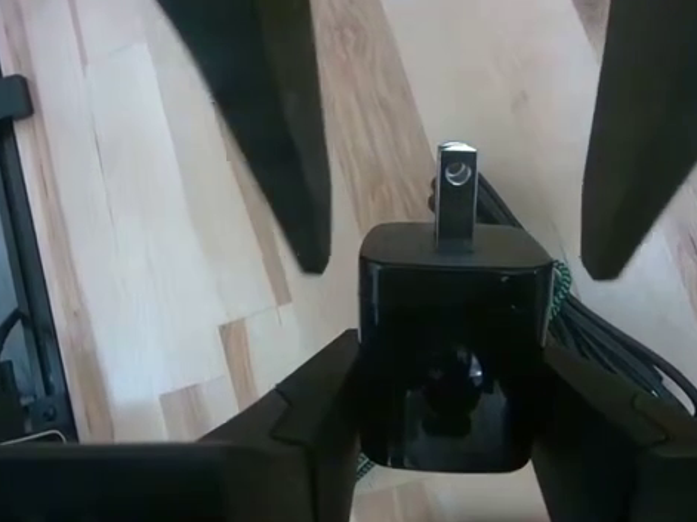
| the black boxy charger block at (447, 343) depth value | 7.6 cm |
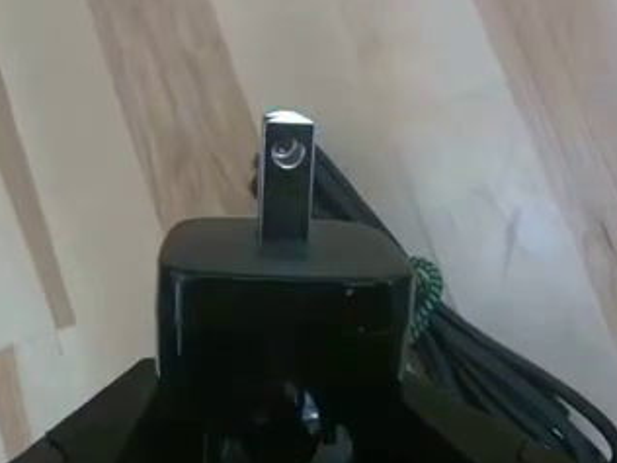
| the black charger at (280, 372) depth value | 7.8 cm |
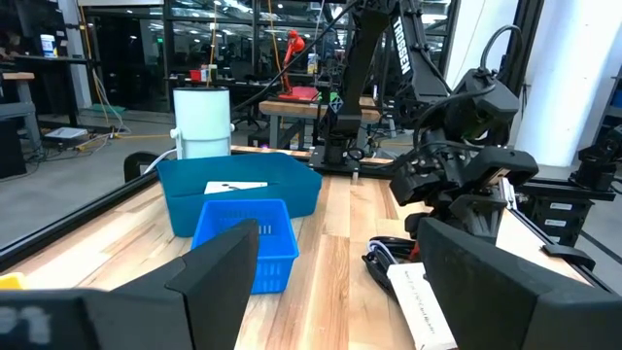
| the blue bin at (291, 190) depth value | 51.8 cm |
